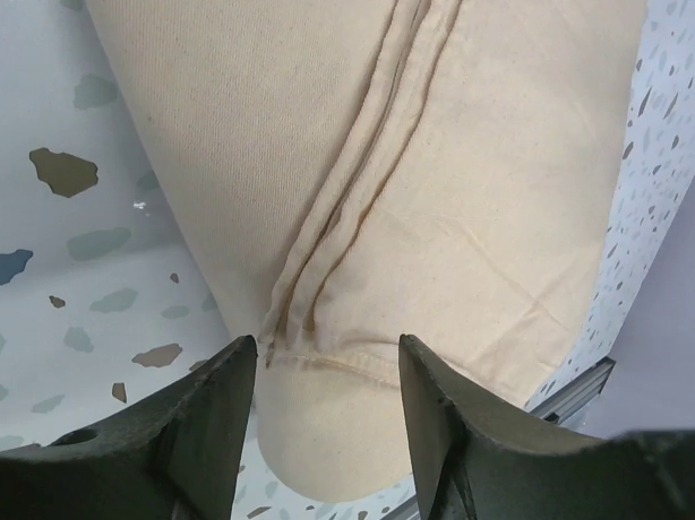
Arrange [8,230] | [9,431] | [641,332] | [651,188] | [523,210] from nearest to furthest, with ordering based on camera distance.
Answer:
[8,230], [9,431], [523,210], [651,188], [641,332]

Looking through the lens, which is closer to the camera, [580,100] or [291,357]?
[291,357]

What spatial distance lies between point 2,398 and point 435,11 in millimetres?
209

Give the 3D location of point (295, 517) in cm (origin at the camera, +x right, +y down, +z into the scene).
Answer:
(-3.9, 19.5, 32.8)

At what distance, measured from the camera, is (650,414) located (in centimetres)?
74.0

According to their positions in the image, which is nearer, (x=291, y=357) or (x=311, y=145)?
(x=311, y=145)

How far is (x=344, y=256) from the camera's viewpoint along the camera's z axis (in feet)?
0.516

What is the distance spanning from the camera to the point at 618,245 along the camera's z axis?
20.88 inches

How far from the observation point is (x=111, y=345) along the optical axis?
0.587 feet

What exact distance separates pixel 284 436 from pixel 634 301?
728mm

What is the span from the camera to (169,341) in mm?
195

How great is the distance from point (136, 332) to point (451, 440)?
0.150m

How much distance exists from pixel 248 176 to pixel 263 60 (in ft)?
0.114

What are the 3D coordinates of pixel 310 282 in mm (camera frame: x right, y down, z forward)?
(-13, 8, 154)

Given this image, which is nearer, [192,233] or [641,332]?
[192,233]

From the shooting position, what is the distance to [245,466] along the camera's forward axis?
0.868ft

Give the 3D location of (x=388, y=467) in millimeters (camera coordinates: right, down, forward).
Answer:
(21, 104, 217)

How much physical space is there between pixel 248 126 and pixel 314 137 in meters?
0.021

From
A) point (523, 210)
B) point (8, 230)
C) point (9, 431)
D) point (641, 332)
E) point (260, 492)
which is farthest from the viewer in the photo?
point (641, 332)

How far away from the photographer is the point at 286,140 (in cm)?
14.0

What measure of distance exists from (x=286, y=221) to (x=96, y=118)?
6.9cm

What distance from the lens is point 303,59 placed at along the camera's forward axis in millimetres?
138

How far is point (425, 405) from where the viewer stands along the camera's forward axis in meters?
0.102
